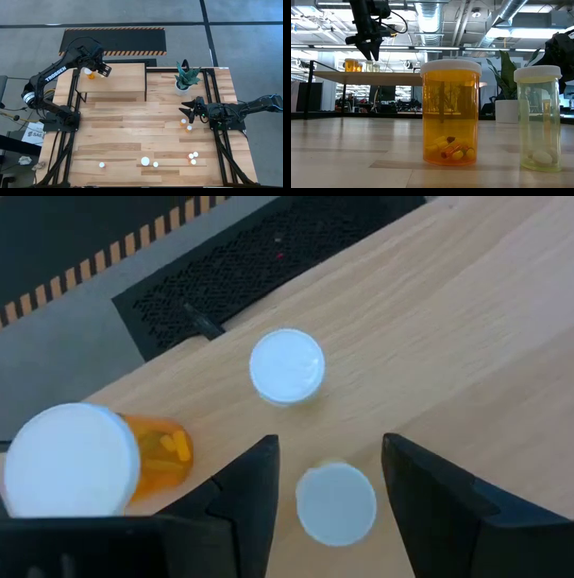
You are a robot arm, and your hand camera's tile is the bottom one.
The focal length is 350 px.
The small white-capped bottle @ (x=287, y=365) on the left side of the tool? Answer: Yep.
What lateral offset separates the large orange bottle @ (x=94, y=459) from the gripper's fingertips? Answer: Roughly 7.9 cm to the left.
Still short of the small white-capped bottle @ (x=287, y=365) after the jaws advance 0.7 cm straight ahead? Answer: Yep.
